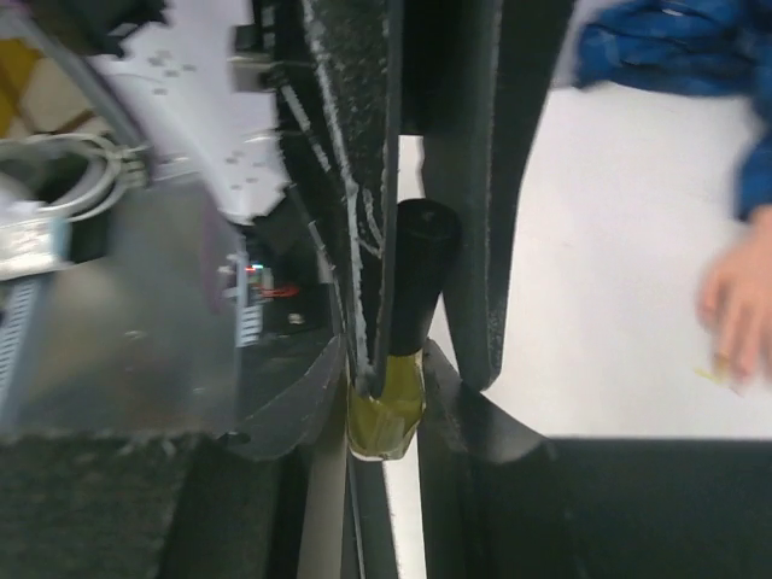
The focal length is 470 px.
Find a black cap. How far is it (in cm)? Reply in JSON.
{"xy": [427, 244], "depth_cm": 9.6}
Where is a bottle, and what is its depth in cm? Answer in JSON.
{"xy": [384, 421], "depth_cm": 11.1}
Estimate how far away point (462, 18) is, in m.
0.084
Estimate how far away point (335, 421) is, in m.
0.104
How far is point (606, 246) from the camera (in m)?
0.583
